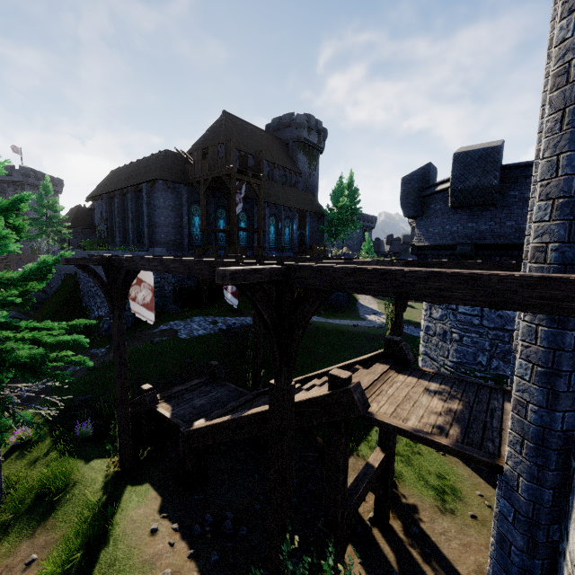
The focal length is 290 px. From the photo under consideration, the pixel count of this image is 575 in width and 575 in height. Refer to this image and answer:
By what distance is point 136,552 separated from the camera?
20.7 ft

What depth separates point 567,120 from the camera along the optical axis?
10.3 feet

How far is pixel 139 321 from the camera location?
21.7 metres

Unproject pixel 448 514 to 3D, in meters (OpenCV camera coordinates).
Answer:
(5.03, 7.08, 8.97)

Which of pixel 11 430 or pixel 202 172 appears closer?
pixel 11 430

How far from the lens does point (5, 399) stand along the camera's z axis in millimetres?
7410

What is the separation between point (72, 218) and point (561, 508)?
165 feet

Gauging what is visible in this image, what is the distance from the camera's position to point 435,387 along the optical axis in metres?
6.29

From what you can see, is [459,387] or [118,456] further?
[118,456]

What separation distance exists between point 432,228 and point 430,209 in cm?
84

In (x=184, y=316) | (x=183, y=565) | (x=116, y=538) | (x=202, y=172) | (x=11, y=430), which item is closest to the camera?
(x=183, y=565)

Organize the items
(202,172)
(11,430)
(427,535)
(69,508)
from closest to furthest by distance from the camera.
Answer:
(69,508) < (427,535) < (11,430) < (202,172)

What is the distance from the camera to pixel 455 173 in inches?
390

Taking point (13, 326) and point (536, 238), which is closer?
point (536, 238)

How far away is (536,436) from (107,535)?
8.83 meters

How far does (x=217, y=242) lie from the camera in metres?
29.7

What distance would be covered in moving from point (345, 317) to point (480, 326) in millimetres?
24358

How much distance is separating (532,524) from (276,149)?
146ft

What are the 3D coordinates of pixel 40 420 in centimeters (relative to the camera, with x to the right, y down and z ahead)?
(-979, 530, 1141)

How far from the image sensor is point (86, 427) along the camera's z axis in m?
10.7

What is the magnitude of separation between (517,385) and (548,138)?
303cm

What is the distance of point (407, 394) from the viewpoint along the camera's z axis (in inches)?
234

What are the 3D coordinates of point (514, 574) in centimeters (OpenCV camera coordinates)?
(297, 376, 377)
